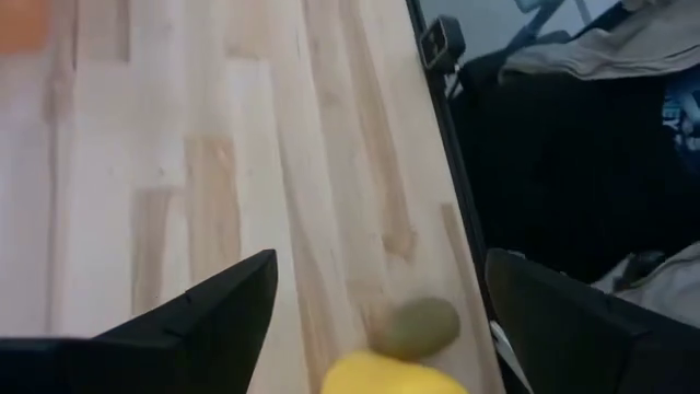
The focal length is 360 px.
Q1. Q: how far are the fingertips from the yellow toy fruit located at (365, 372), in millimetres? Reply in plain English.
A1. The distance from the fingertips to the yellow toy fruit located at (365, 372) is 171 mm.

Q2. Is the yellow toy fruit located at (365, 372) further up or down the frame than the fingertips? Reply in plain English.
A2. The yellow toy fruit located at (365, 372) is further down in the frame.

